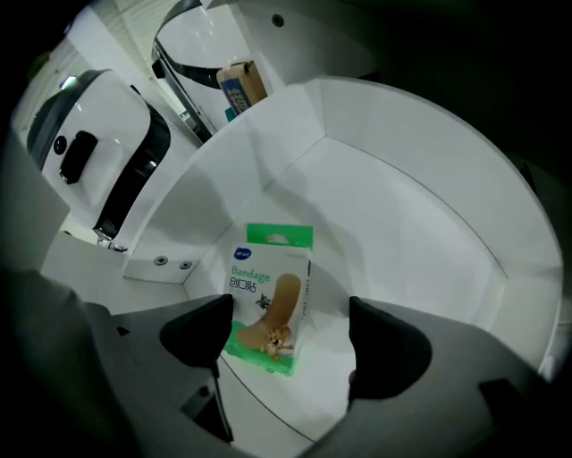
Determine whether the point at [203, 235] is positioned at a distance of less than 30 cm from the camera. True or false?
True.
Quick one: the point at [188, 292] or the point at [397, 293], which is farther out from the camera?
The point at [188, 292].
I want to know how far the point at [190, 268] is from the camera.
Roughly 13.7 cm.
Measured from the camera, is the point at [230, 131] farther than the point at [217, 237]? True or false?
False.
